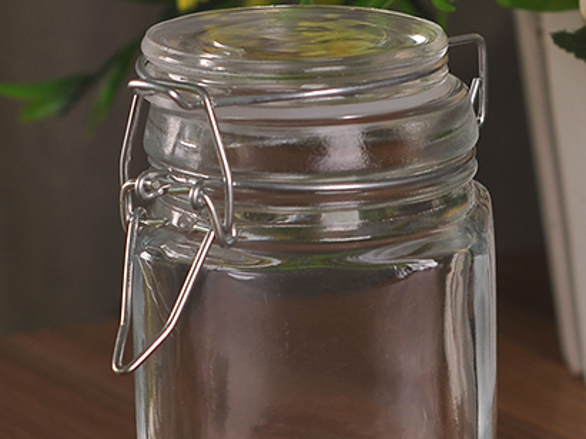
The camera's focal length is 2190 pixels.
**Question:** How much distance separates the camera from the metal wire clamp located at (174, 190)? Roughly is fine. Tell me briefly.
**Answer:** Roughly 0.42 meters.

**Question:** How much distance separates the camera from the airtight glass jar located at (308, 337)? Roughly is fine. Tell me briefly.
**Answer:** Roughly 0.42 meters.

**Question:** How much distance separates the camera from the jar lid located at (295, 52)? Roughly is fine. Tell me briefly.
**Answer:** Roughly 0.41 meters.

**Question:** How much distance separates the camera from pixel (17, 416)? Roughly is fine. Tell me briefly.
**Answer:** Roughly 0.56 meters.

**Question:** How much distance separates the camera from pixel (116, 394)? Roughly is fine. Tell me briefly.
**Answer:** Roughly 0.57 meters.

